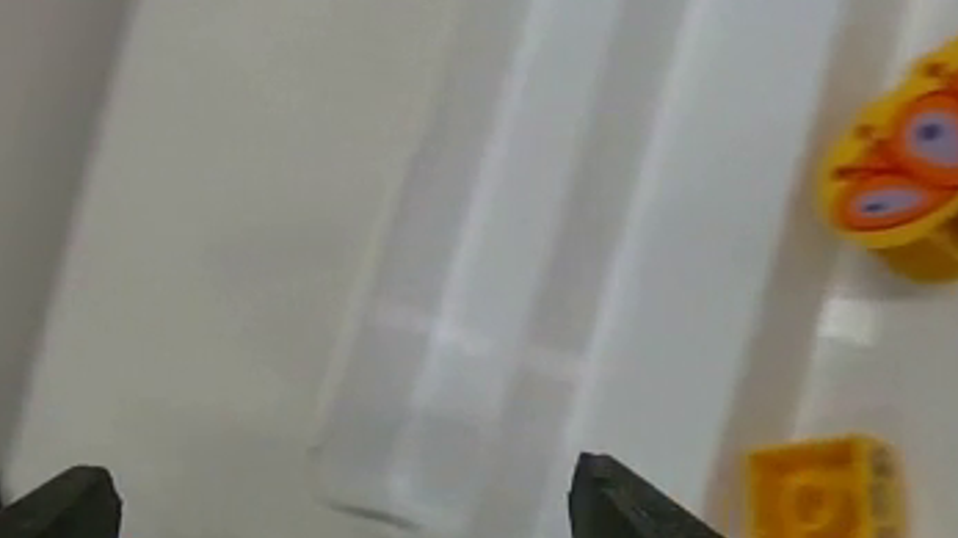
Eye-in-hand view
In the picture, do the jaws of the gripper sit to the left or to the right of the square brick at (829, 503)?

Left

Does a forward move of 4.3 centimeters leave the gripper's fingertips short of the square brick at (829, 503)? Reply YES or NO.

YES

